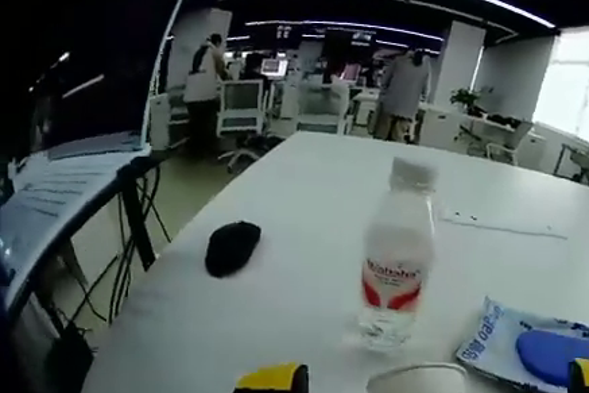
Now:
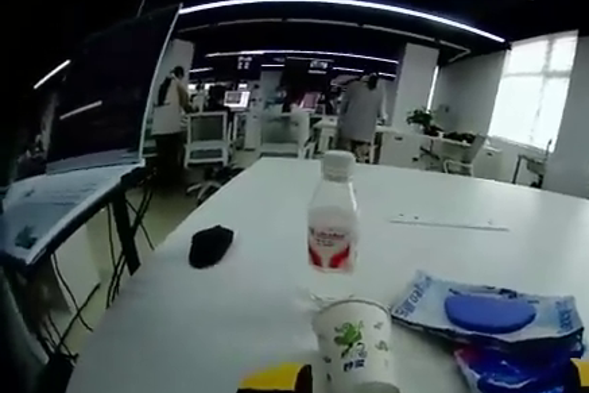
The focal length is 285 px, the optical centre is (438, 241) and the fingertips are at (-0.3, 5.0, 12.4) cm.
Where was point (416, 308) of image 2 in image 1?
[485, 348]
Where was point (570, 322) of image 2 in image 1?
out of view
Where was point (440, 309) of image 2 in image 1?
[511, 350]
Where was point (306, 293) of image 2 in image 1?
[352, 322]
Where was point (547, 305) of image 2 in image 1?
out of view
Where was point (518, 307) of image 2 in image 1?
out of view
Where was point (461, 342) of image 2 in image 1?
out of view
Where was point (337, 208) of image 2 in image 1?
[408, 232]
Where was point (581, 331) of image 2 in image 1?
out of view
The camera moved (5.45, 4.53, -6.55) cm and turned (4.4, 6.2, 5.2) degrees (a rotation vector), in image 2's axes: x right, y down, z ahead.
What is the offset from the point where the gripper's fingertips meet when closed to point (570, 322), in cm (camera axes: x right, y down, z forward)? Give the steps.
In image 1: out of view, so can't triangulate
Depth by eye ≈ 25.8 cm
Right of the camera ≈ 13.4 cm
Down from the camera ≈ 8.2 cm
Offset = (right, down, depth) - fingertips = (13.4, 8.2, 25.8) - (-0.3, 5.0, 12.4) = (13.7, 3.2, 13.4) cm
Between the fingers? no
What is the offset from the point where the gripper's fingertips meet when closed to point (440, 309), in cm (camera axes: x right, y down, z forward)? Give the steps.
In image 1: (511, 350)
Lens distortion: too large to triangulate
Depth by eye ≈ 33.1 cm
Right of the camera ≈ 0.2 cm
Down from the camera ≈ 8.2 cm
Offset = (right, down, depth) - fingertips = (0.2, 8.2, 33.1) - (-0.3, 5.0, 12.4) = (0.5, 3.2, 20.7) cm
Between the fingers? no
